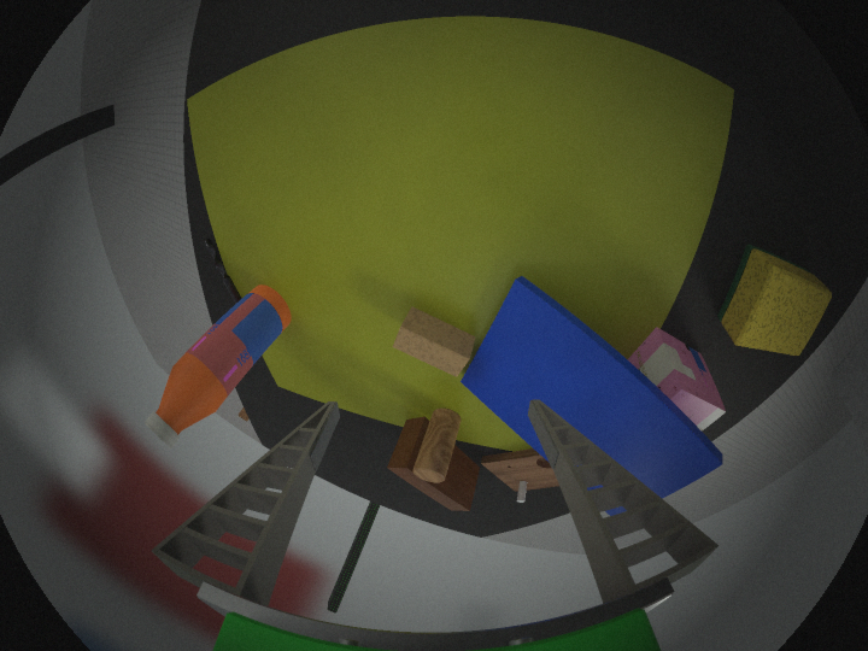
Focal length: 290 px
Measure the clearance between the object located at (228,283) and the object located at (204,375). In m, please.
0.016
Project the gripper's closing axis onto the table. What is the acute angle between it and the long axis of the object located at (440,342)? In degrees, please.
21
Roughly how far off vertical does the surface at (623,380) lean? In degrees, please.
61
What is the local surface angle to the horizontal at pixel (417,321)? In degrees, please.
90
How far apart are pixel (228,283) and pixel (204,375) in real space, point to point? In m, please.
0.125
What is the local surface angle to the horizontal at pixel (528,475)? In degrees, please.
1
